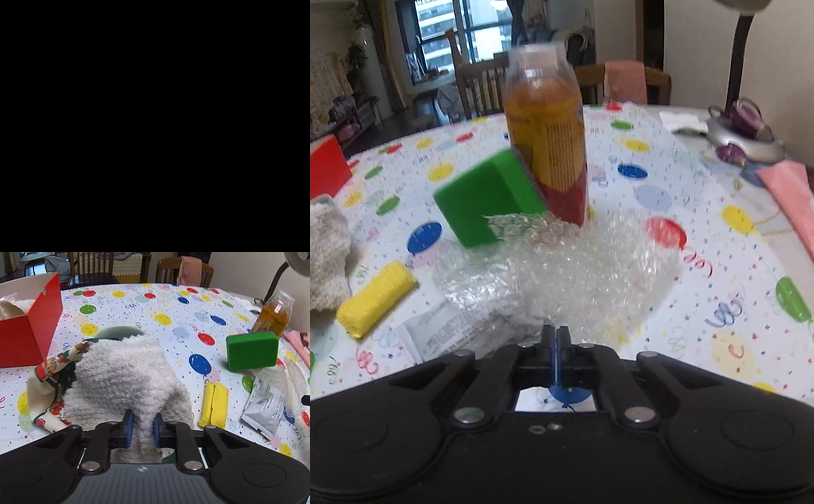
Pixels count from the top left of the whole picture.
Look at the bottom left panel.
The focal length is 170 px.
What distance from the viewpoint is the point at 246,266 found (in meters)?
0.758

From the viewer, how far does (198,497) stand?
48 millimetres

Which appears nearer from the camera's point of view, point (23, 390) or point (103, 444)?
point (103, 444)

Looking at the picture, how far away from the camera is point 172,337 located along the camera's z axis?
0.369 meters

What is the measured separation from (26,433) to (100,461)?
0.201 metres

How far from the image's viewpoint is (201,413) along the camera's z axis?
0.259 m

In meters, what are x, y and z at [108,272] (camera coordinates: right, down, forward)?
(-0.425, -1.000, 1.418)

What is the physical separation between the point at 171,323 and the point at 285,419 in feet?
1.104

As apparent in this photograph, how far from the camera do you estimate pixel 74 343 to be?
311 mm

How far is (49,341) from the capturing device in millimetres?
293

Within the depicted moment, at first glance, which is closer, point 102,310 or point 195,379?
point 195,379

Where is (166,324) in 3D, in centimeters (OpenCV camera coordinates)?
(2.8, -12.4, 39.8)

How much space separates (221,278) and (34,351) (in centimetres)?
114.9

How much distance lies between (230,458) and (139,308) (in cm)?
42.6

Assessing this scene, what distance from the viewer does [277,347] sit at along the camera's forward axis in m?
0.268

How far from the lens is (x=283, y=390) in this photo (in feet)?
0.870

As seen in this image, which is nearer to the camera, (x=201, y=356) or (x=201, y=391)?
(x=201, y=391)
